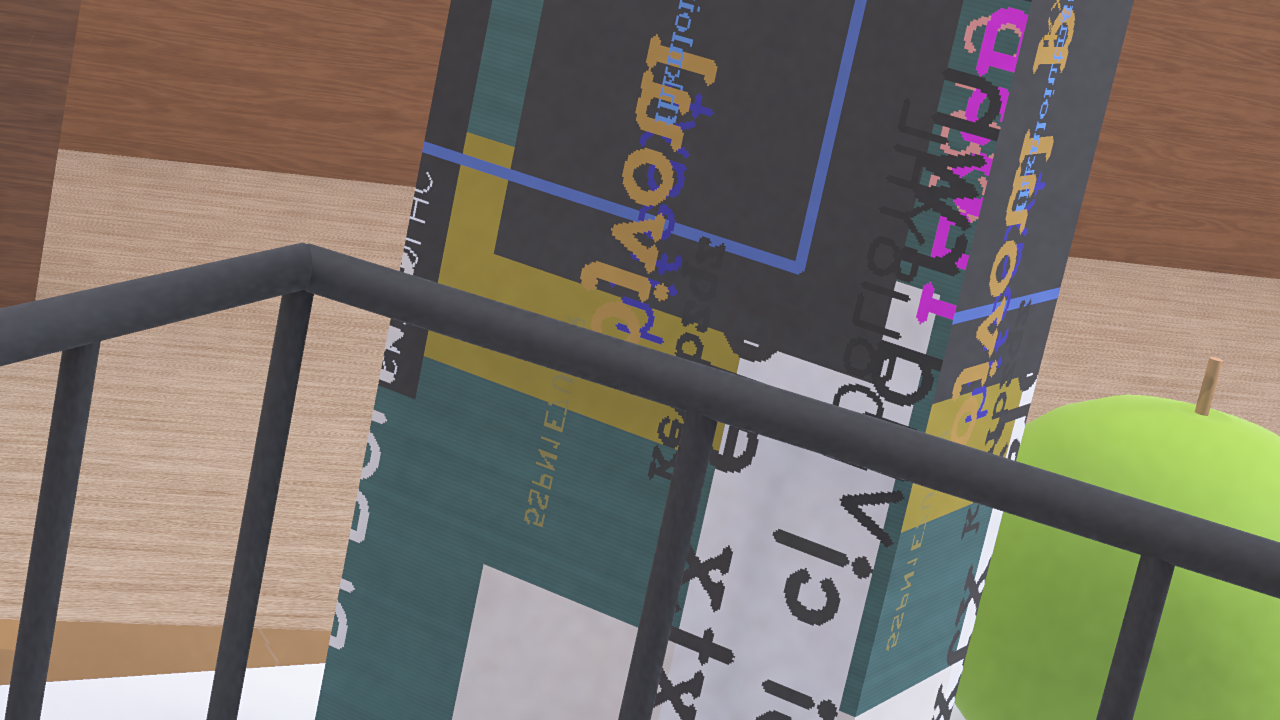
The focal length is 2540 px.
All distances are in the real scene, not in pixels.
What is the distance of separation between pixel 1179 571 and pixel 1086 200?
14.431 ft

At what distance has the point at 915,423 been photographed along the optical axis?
1.080 ft

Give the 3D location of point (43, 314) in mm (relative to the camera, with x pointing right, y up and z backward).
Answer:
(-66, 5, -282)

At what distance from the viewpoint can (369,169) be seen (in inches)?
160.57

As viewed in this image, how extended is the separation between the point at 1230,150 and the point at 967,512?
4.65 meters

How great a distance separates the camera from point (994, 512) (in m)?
0.36

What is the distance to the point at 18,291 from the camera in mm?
2876

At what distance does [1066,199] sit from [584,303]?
6.8 cm

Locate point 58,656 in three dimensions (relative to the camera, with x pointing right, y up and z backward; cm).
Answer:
(-9.8, -5.0, -42.8)

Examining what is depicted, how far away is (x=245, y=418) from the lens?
8.979 ft

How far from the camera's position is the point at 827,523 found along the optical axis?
1.107ft

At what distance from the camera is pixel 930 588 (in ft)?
1.14

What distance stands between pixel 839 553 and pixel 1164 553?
5.3cm

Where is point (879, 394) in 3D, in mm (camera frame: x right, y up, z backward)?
(31, -5, -331)

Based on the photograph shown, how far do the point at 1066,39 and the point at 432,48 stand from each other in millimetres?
3780

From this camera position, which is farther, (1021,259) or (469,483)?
(469,483)

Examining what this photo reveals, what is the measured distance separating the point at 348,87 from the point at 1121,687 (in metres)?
3.78

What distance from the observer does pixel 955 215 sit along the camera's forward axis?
32.3cm

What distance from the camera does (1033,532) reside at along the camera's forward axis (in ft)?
1.42

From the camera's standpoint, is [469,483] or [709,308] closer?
[709,308]
